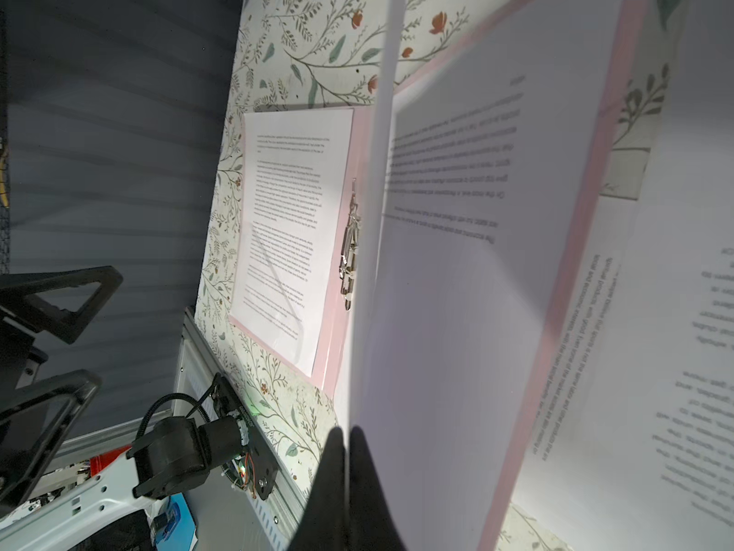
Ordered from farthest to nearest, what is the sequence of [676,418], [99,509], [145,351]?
[145,351], [99,509], [676,418]

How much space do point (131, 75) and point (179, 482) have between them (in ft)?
1.83

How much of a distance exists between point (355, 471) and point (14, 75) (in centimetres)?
61.7

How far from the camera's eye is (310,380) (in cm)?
39.2

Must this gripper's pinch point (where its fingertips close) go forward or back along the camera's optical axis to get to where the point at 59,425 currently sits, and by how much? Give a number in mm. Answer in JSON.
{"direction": "forward", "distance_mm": 67}

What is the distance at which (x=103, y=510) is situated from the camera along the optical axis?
357 millimetres

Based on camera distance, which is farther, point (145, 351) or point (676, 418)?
point (145, 351)

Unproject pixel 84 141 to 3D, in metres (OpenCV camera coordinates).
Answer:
(-0.436, -0.194, 0.443)

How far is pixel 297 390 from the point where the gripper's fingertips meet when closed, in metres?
0.34

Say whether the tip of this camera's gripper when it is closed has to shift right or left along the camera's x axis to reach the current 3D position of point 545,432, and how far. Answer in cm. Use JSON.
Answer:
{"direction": "right", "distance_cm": 13.0}

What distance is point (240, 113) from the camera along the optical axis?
0.49 m

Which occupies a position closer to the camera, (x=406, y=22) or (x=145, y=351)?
(x=406, y=22)

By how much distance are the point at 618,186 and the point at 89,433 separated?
0.96 metres

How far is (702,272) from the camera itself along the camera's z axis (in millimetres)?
176

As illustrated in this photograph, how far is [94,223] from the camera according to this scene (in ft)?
1.63

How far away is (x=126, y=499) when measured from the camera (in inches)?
14.45

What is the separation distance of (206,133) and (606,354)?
64.7 cm

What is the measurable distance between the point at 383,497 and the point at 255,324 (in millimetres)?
441

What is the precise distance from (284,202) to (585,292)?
343mm

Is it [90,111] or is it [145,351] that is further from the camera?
[145,351]

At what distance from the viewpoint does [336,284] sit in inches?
14.00

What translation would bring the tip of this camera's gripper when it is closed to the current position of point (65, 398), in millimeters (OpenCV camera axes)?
(-156, 14, 63)

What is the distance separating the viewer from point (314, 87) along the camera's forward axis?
369mm

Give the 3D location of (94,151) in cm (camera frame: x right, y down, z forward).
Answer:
(-43.2, -18.4, 45.6)

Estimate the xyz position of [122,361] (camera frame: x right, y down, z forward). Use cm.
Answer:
(-52.1, 17.0, 62.8)

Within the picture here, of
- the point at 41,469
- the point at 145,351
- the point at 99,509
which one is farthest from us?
the point at 145,351

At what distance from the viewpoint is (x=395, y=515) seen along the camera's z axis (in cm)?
20.4
